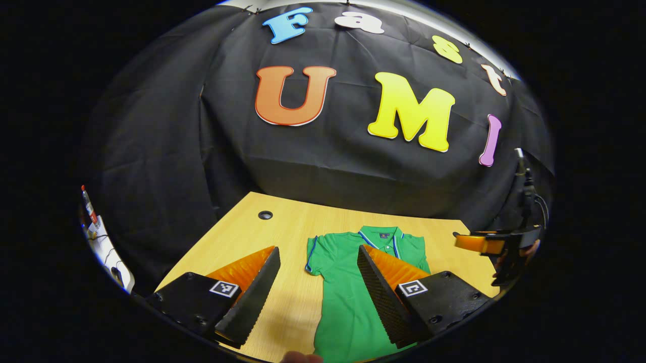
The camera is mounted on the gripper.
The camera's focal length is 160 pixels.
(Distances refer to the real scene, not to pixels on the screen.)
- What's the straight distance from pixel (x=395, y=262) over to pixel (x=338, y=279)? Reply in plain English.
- The distance is about 28.5 cm.
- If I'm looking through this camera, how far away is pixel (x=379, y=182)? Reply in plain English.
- About 57.2 cm from the camera.
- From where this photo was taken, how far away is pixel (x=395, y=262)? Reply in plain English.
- I'd estimate 10.5 cm.
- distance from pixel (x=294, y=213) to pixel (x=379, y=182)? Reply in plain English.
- About 33.5 cm, straight-line.
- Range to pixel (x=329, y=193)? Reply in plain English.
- Pixel (x=329, y=193) sits about 62.0 cm away.
